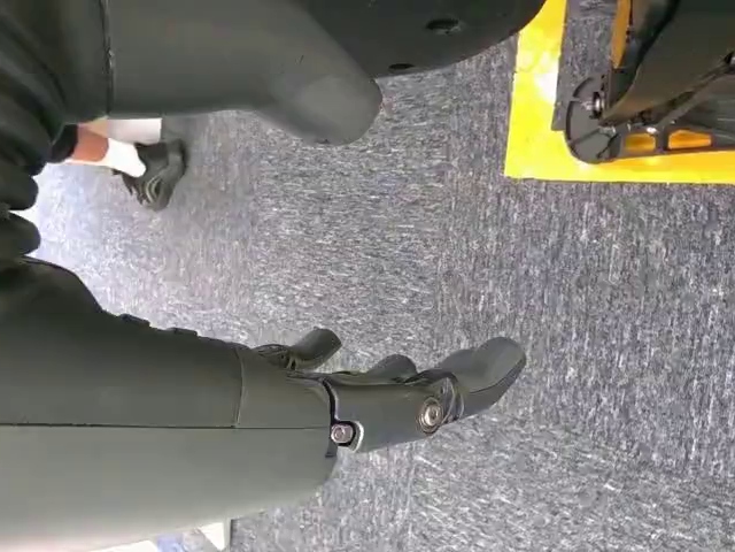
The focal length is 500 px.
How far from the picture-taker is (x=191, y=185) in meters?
1.446

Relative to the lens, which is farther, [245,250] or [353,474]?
[245,250]

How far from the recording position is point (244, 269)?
125.7 centimetres

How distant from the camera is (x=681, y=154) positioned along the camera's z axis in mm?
566

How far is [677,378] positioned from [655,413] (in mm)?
52

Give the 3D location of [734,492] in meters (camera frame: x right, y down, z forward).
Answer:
(0.412, 0.244, 0.534)

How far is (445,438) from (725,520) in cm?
39.9

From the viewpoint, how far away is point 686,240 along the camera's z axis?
0.563 m

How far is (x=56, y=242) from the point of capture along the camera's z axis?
7.823ft

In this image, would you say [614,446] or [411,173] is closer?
[614,446]

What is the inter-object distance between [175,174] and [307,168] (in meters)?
0.617

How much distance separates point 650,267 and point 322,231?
2.081 ft

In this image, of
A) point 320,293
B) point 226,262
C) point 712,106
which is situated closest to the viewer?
point 712,106

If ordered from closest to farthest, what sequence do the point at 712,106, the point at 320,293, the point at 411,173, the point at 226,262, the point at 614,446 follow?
1. the point at 712,106
2. the point at 614,446
3. the point at 411,173
4. the point at 320,293
5. the point at 226,262

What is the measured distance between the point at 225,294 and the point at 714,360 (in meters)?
1.100

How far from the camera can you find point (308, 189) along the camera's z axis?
3.508ft

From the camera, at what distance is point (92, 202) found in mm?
2028

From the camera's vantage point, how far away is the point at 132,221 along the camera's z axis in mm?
1752

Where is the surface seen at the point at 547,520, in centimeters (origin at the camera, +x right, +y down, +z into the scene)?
(26.0, 35.3, 70.1)

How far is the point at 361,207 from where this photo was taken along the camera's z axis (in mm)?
958

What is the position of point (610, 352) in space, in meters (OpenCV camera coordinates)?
(0.315, 0.099, 0.628)

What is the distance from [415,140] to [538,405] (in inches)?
18.74

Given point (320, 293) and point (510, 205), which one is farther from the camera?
point (320, 293)
